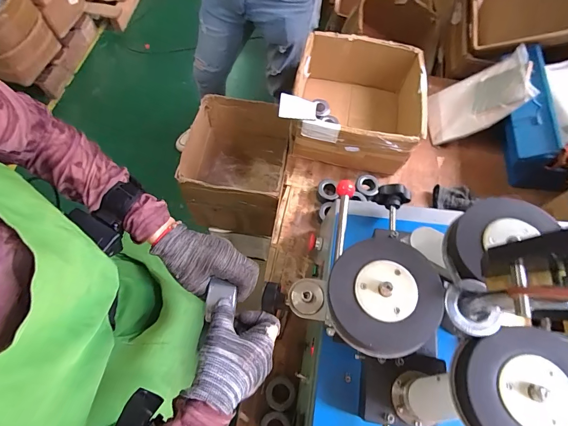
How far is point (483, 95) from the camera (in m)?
0.931
